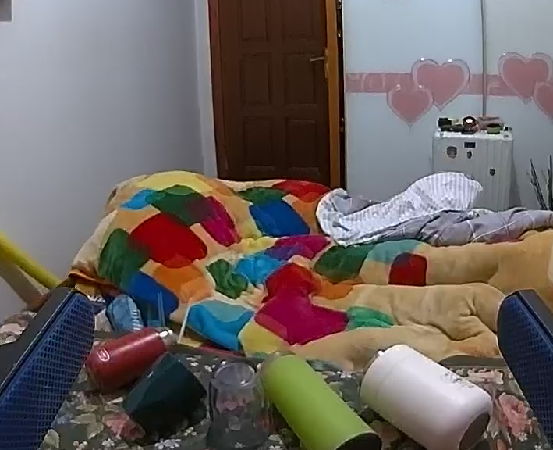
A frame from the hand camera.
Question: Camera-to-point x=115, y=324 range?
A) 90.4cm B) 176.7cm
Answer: A)

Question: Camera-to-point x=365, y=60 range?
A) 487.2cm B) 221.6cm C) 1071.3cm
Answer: B)

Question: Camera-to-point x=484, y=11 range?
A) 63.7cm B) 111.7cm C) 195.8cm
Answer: C)

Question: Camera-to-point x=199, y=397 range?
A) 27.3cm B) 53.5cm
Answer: B)

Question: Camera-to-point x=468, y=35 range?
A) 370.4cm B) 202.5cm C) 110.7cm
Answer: B)

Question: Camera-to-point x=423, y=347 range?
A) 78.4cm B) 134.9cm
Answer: A)

